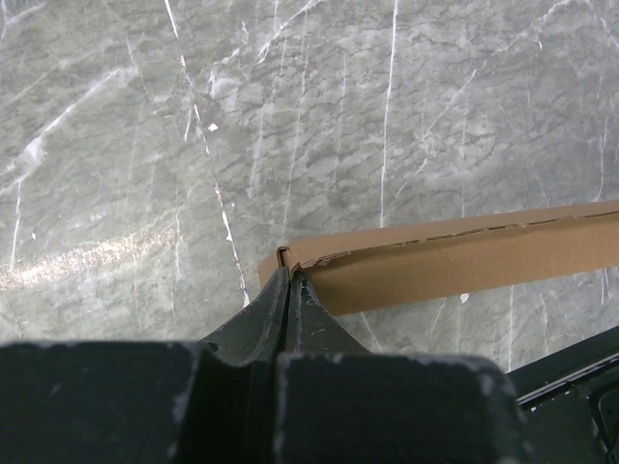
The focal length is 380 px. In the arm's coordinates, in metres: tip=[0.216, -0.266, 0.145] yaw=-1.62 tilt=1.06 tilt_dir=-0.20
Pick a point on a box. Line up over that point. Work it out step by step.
Box: pixel (381, 268)
Where the gripper would land: (253, 285)
Gap right in the picture ~ 0.039 m
Gap up in the picture ~ 0.006 m
Picture right, in the arm's axes = (cos(yaw), sin(yaw)) = (cos(-1.62), sin(-1.62)) = (-0.049, -0.999)
Picture up, in the arm's axes = (-sin(yaw), cos(yaw)) = (0.999, -0.049)
Move = gap right * picture right + gap up * picture up = 0.039 * (-0.049, -0.999) + 0.006 * (0.999, -0.049) = (0.004, -0.039) m
New position = tip + move = (0.216, -0.266) + (0.004, -0.039) = (0.220, -0.305) m
Distance to move = sqrt(0.004**2 + (-0.039)**2) = 0.039 m
Lined up before moving (within 0.02 m)? 0.039 >= 0.02, so no
